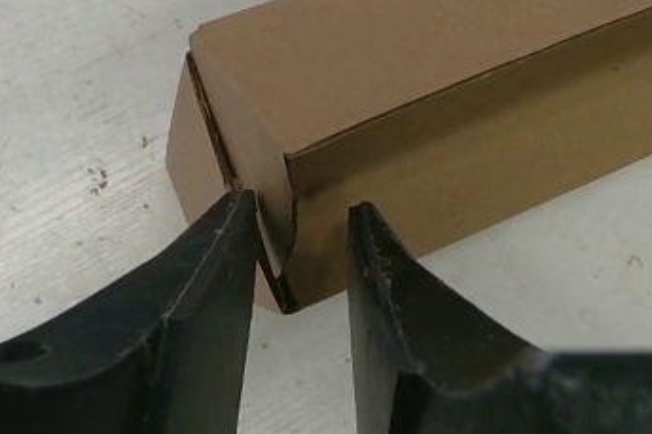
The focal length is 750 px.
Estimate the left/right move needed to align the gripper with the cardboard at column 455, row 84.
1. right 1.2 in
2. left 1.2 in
1.
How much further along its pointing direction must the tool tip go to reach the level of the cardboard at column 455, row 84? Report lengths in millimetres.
15 mm.
